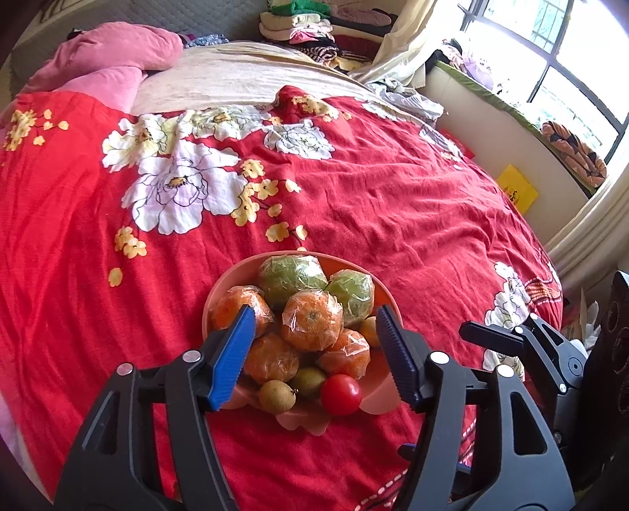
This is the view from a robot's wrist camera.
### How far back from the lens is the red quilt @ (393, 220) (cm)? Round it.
roughly 27 centimeters

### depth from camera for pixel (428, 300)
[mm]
roughly 215 millimeters

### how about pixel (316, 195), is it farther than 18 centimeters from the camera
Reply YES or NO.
YES

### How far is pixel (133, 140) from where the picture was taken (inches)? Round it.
roughly 11 inches

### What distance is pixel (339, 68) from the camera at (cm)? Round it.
roughly 124 centimeters

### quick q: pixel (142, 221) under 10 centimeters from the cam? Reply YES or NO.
NO

